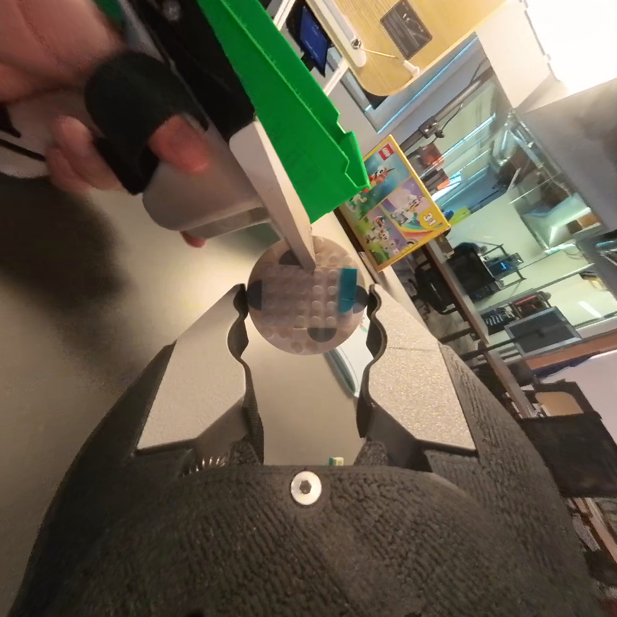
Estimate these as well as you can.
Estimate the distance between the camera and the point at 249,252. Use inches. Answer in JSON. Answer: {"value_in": 9.3}
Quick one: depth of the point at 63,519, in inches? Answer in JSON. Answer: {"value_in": 1.9}
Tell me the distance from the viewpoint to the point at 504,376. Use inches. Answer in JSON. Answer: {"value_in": 75.4}
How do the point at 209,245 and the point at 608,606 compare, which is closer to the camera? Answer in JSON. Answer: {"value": "point at 209,245"}
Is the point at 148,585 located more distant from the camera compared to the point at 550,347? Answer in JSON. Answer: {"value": false}
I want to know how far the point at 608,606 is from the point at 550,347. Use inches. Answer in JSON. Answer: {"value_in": 172.2}
